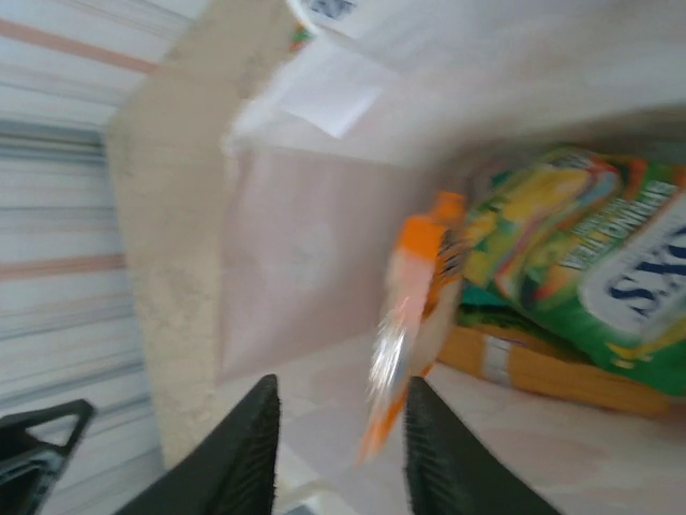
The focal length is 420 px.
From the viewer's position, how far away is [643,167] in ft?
0.73

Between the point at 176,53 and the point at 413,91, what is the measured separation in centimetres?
60.5

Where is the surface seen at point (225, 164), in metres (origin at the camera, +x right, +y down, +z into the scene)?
(-0.165, -0.129, 0.605)

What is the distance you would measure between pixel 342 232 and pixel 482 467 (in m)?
0.18

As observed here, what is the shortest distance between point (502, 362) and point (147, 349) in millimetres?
765

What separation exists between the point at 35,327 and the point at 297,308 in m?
0.78

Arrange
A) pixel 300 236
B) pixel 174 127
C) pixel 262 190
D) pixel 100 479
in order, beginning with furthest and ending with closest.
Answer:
1. pixel 100 479
2. pixel 174 127
3. pixel 300 236
4. pixel 262 190

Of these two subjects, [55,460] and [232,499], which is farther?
[55,460]

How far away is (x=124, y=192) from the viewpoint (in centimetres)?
83.0

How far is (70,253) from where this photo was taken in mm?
841

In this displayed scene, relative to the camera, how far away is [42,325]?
0.78m

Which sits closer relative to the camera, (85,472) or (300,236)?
(300,236)

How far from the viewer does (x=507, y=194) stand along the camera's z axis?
25.4 cm

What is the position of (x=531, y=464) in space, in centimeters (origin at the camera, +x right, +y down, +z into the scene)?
(7.8, 8.6, 17.1)

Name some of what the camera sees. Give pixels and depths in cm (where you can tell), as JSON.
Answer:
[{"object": "blurred orange packet", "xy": [413, 322]}, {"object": "paper bag", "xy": [289, 268], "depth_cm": 20.7}]

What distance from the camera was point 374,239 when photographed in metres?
0.26

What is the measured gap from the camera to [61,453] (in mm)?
285

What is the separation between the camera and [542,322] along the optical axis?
21.9cm
